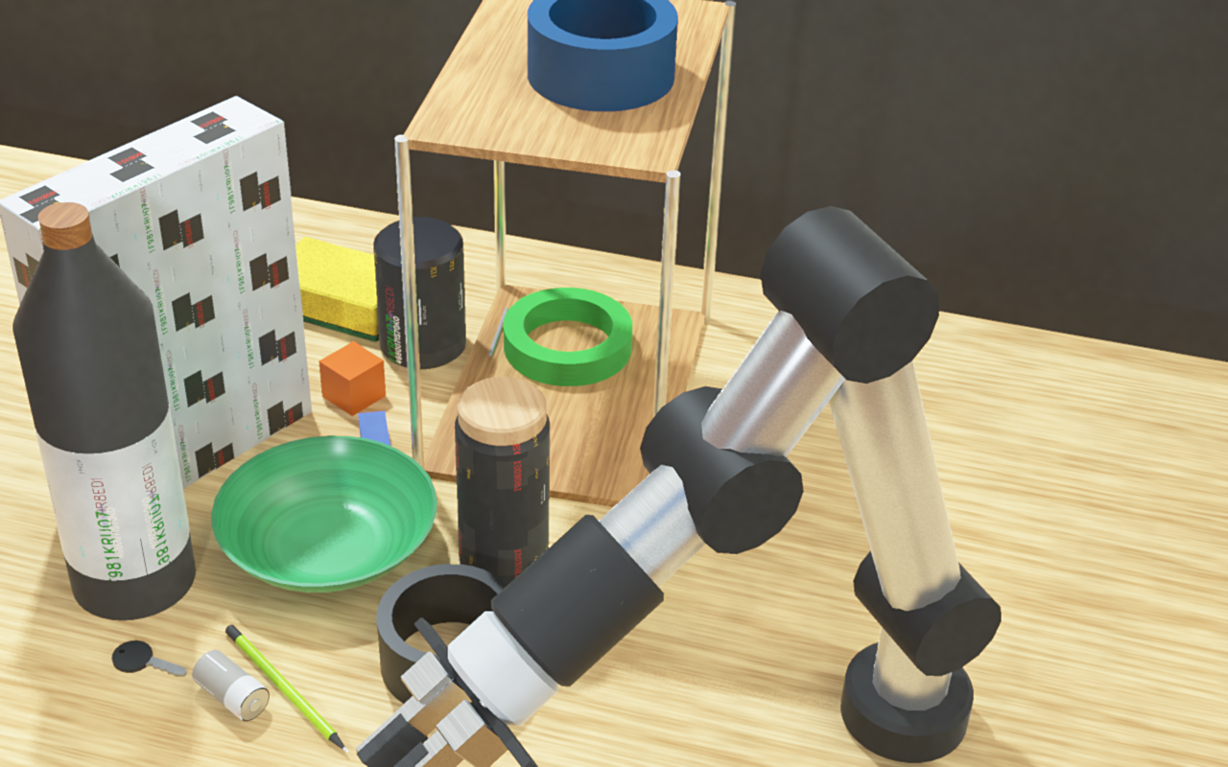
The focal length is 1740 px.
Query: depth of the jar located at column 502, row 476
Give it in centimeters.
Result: 118.8 cm
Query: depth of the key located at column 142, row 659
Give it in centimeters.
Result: 119.3 cm
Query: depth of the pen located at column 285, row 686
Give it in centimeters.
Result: 117.2 cm
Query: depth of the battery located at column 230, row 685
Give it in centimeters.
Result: 115.0 cm
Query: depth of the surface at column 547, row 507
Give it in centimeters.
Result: 123.8 cm
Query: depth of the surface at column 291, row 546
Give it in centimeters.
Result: 128.4 cm
